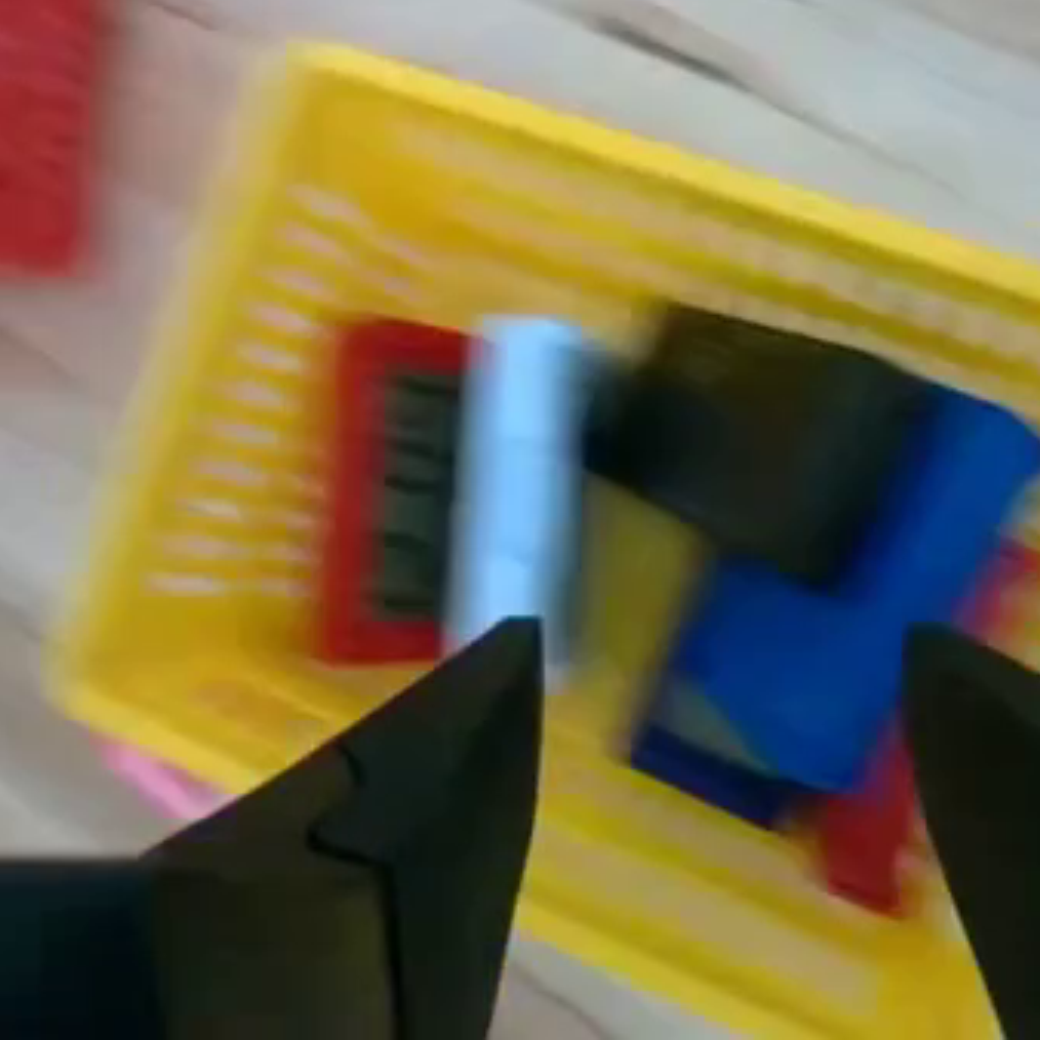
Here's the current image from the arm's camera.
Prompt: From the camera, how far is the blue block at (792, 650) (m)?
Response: Looks like 0.154 metres.

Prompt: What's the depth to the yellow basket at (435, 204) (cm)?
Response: Close to 18.7 centimetres.

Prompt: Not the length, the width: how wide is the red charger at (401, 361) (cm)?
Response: Something like 2.1 centimetres.

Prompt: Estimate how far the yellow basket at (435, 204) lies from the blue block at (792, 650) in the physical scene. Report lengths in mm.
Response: Looks like 105 millimetres.

